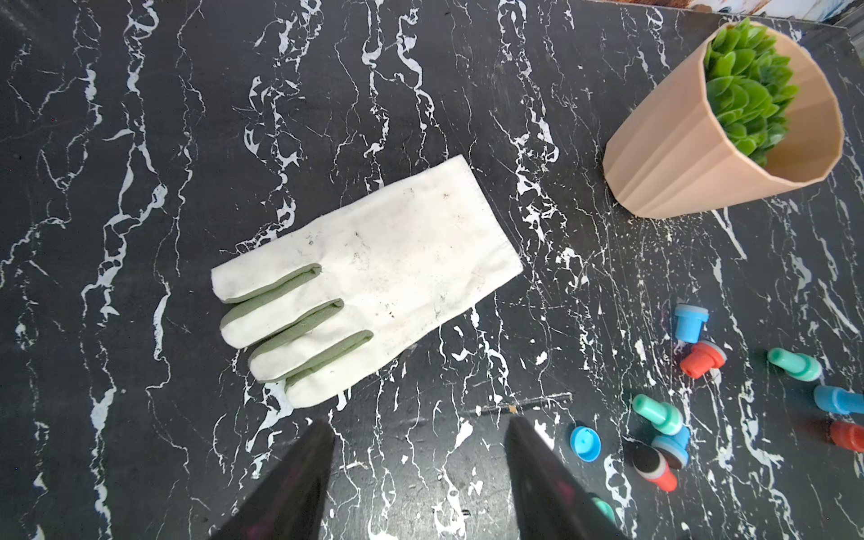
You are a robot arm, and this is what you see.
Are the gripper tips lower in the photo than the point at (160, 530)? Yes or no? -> No.
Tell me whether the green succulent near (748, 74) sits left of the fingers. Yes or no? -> no
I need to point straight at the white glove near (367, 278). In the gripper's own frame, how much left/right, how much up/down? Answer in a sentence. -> To line the gripper up with the white glove near (367, 278) in its own frame, it should move 4.9 centimeters left and 4.4 centimeters down.
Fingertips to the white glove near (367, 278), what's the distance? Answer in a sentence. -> Measured from the fingertips, the white glove near (367, 278) is 18.4 centimeters away.
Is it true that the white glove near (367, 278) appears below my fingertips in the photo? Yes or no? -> No.
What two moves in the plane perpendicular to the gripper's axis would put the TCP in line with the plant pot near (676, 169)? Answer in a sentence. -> The alignment correction needed for the plant pot near (676, 169) in the gripper's own frame is 21.9 centimeters right and 3.9 centimeters up.
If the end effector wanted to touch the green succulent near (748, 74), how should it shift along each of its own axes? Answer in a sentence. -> The hand-frame displacement from the fingertips to the green succulent near (748, 74) is 25.2 centimeters right, 10.5 centimeters up and 20.7 centimeters forward.
